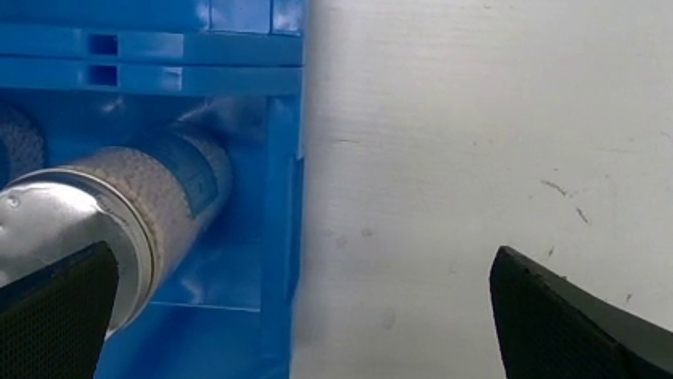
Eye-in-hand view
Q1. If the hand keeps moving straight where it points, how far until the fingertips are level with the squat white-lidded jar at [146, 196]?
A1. 5.3 cm

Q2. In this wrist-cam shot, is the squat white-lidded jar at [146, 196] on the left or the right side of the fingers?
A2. Left

